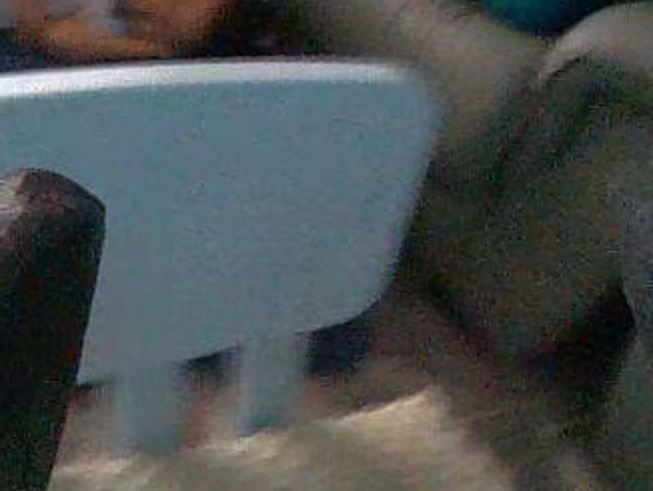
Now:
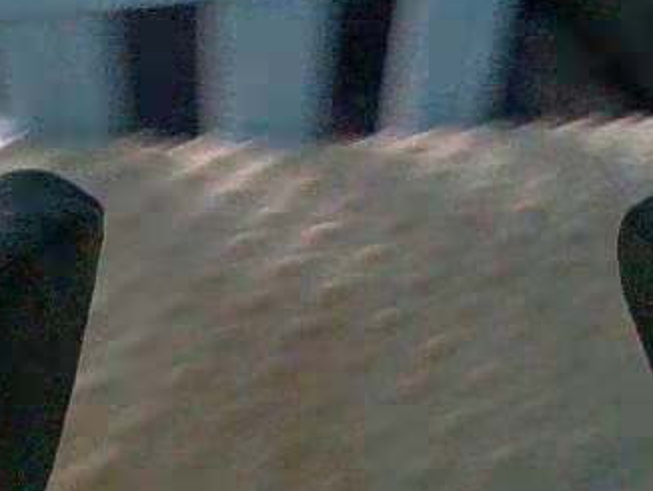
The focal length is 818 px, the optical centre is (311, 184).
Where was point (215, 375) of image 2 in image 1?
out of view
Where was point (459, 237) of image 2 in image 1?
out of view
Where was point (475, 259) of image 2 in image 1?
out of view
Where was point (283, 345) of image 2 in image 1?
out of view
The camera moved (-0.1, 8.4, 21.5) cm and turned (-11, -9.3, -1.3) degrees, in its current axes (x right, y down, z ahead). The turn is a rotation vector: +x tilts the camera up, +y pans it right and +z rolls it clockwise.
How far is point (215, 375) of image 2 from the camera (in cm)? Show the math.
In image 1: out of view, so can't triangulate
Estimated depth ≈ 23.6 cm
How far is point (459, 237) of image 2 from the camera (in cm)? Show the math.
In image 1: out of view, so can't triangulate
Estimated depth ≈ 28.9 cm
